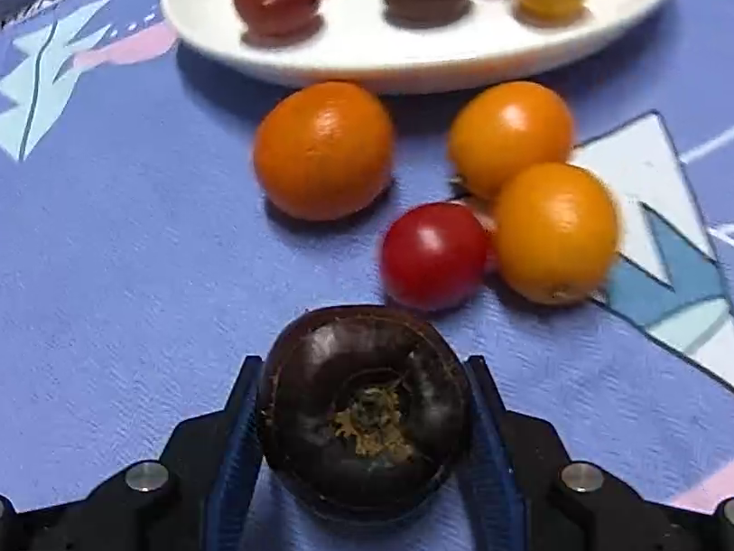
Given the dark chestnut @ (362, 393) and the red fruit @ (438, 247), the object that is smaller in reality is the red fruit.
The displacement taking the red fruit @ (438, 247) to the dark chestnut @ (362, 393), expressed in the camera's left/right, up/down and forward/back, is 19 millimetres left, 26 millimetres down and 40 millimetres back.
